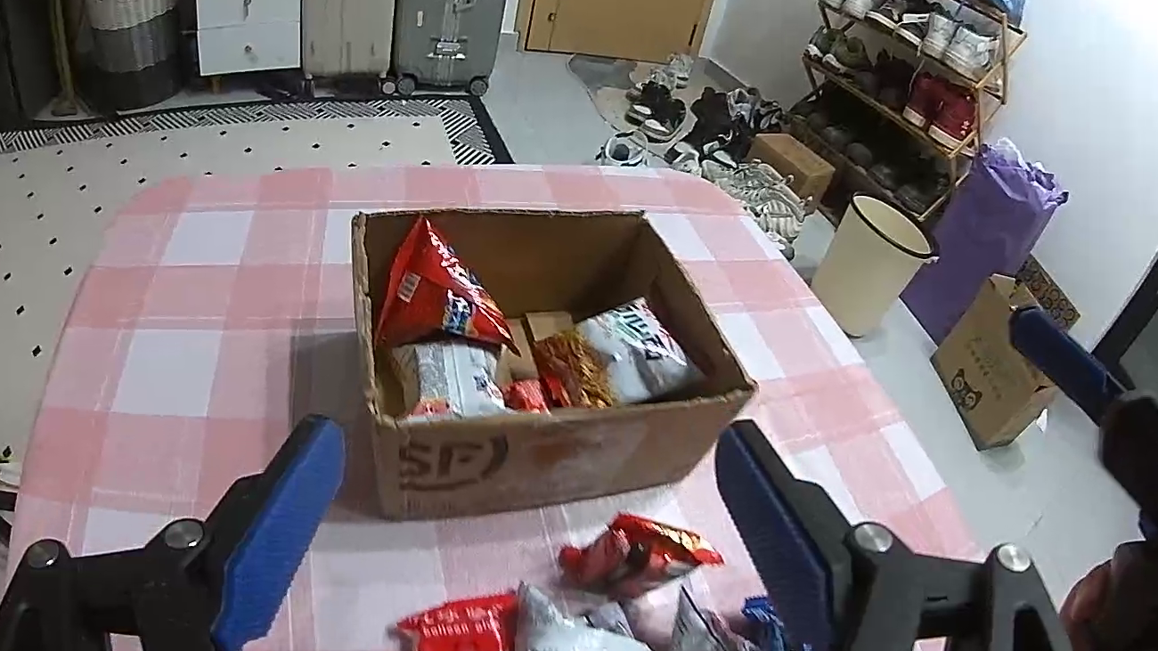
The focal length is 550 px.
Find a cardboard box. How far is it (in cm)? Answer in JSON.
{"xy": [581, 264], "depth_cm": 39.7}
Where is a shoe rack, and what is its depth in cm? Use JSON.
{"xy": [962, 151], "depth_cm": 118.7}
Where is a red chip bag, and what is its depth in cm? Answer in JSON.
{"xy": [433, 292], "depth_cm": 32.8}
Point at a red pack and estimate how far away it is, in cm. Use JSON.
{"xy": [462, 642], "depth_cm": 22.4}
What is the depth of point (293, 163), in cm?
133.1
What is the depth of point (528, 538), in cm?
29.9
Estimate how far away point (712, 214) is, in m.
0.61
